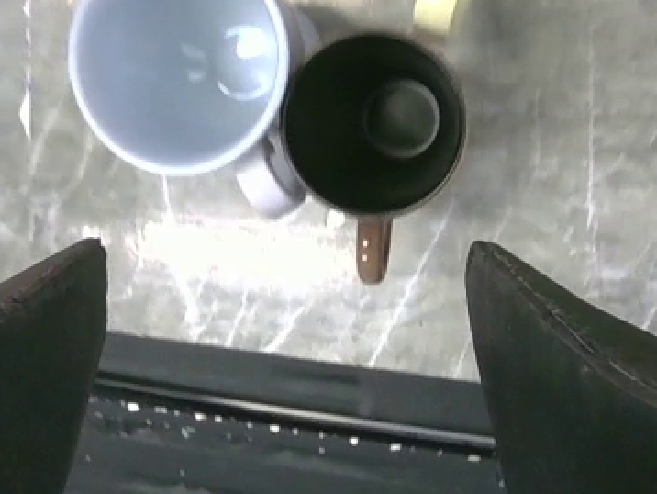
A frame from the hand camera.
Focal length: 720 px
[request] Which is at less depth: the point at (270, 419) or the point at (142, 48)?
A: the point at (270, 419)
B: the point at (142, 48)
[reply] B
[request] Estimate depth: the point at (237, 149).
A: 25.5cm
B: 52.5cm
C: 108.1cm
D: 222.3cm
[reply] A
[request] The point at (191, 467) farther than the point at (569, 112) by?
A: 3.9cm
B: 8.0cm
[reply] B
[request] does the point at (8, 270) sit further than 28cm away from the lens
A: No
B: Yes
[reply] B
[request] Less than 13cm from the camera: is that where the point at (424, 54) is?
A: No
B: Yes
[reply] A
[request] Length of the straight line joining the point at (237, 149) and the point at (424, 54)?
A: 14.4cm
B: 7.4cm
C: 3.8cm
[reply] B
[request] how far between the point at (270, 419) and the point at (142, 48)
A: 36.3cm
B: 20.1cm
[reply] B
